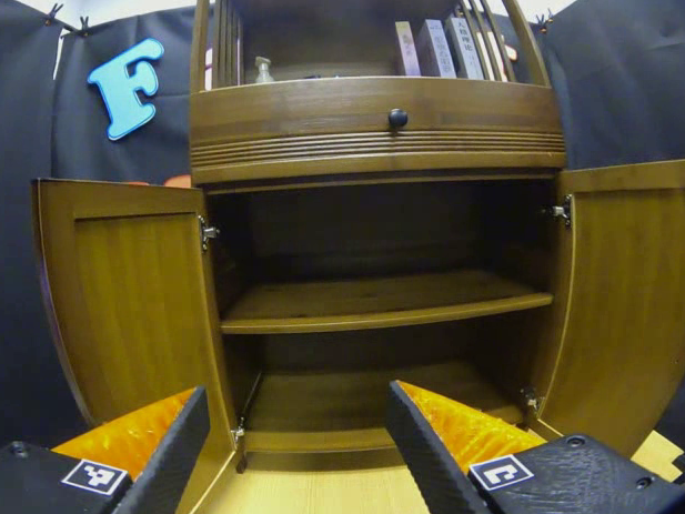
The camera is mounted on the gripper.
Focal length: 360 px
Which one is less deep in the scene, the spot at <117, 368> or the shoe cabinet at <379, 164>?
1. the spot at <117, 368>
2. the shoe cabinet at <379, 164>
1
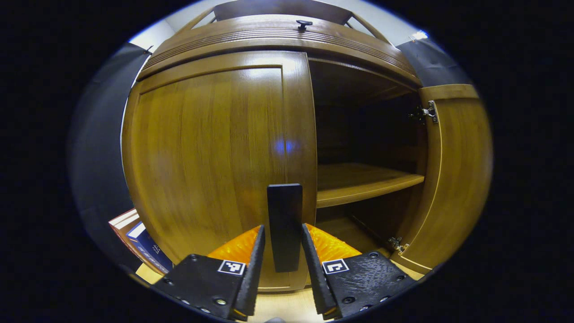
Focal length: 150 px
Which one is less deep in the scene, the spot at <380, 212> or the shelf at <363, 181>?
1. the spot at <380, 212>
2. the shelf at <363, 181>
2
